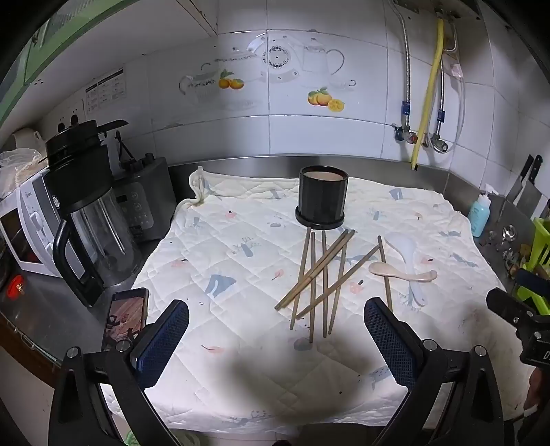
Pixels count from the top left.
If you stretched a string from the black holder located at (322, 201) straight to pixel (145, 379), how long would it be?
40.3 centimetres
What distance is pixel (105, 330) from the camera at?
22.1 centimetres
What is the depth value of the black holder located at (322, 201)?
41.1 centimetres
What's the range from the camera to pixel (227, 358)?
22.3 centimetres
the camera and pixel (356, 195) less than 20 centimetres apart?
no
